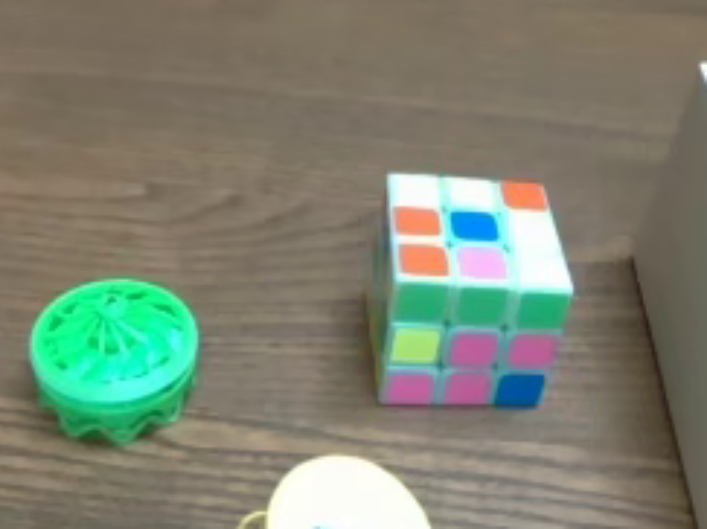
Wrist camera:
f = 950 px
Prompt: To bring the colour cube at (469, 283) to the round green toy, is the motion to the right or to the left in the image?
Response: Left.

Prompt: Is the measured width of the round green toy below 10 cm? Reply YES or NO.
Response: YES.

